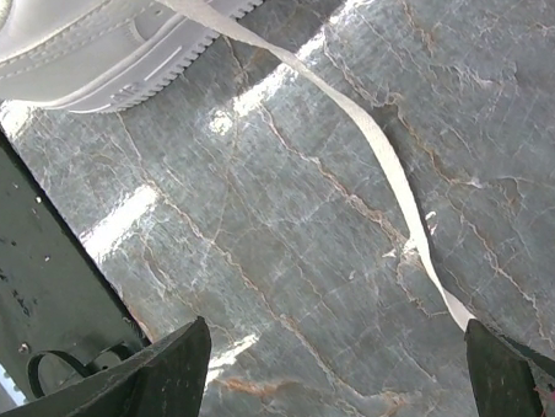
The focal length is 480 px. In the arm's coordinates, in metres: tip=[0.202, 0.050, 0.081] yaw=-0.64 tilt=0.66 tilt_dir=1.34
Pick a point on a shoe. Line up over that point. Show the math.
Shoe: pixel (63, 41)
Going straight down, the gripper lands at: (385, 274)
Offset right in the picture ≈ -0.093 m
Offset up in the picture ≈ 0.090 m
Picture right, in the arm's axes = (cos(yaw), sin(yaw)) = (cos(-0.64), sin(-0.64)) = (0.802, -0.597)
Picture up, in the arm's axes = (-sin(yaw), cos(yaw)) = (0.597, 0.802)
Move = offset right × picture right + offset up × picture up = -0.093 × (0.802, -0.597) + 0.090 × (0.597, 0.802) = (-0.021, 0.128) m
New position = tip + move = (0.202, 0.050) + (-0.021, 0.128) = (0.181, 0.178) m
Length of the move = √((-0.021)² + 0.128²) = 0.130 m
Already lined up (within 0.02 m)? 0.130 ≥ 0.02, so no
